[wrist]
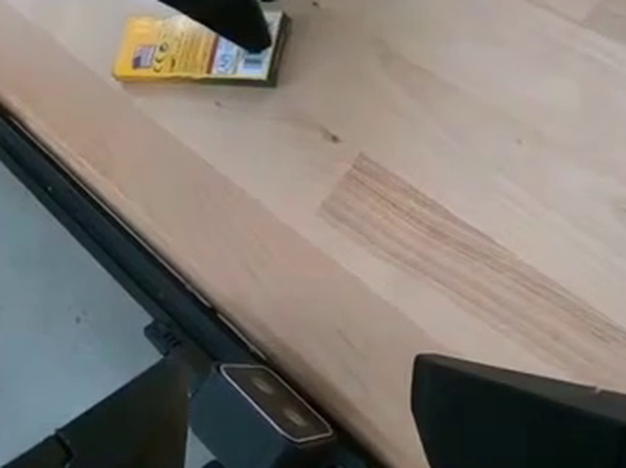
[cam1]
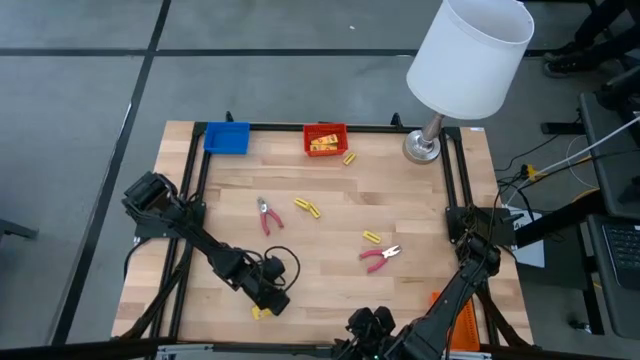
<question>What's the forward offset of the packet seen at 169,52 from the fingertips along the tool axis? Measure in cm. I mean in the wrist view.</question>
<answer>26.4</answer>
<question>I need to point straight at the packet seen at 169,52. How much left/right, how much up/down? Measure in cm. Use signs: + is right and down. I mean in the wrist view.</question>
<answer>(-5.7, -5.4)</answer>
